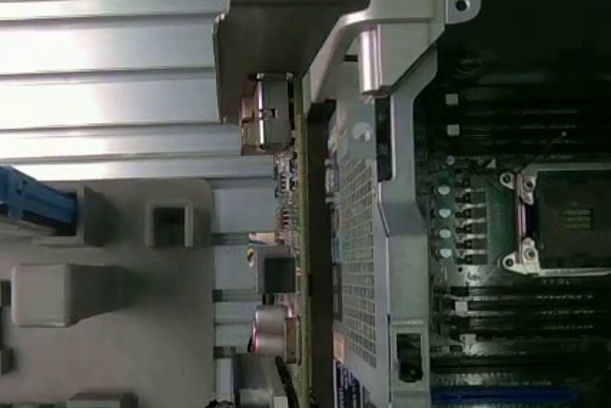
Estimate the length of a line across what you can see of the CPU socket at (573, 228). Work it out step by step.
Physical size ≈ 7.5 cm
Edge pixels: (572, 163), (574, 275)
Size in pixels = √((574 − 572)² + (275 − 163)²) = 112 px
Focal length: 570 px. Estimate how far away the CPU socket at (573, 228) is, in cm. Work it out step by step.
Depth = focal length × physical size / size in pixels = 570 × 7.5 / 112 = 38.2 cm
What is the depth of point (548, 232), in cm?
37.2
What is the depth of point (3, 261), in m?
0.39
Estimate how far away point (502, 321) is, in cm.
37.2
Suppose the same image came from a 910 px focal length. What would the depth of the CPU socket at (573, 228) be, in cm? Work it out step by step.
Depth = focal length × physical size / size in pixels = 910 × 7.5 / 112 = 60.9 cm
